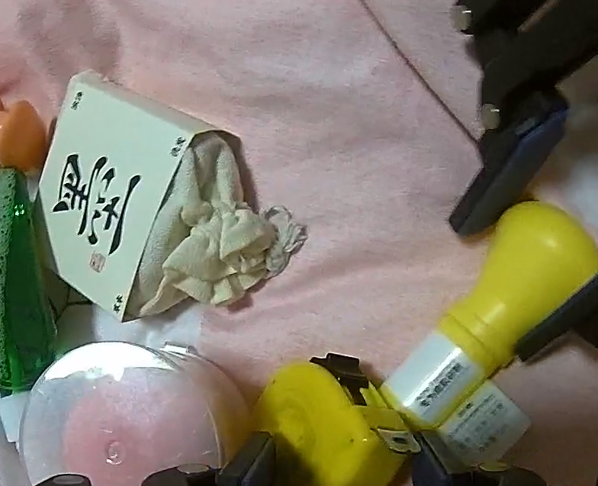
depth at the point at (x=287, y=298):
0.18 metres
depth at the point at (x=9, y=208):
0.18 metres
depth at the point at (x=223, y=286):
0.18 metres
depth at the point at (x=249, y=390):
0.18 metres
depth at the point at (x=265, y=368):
0.18 metres
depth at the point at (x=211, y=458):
0.14 metres
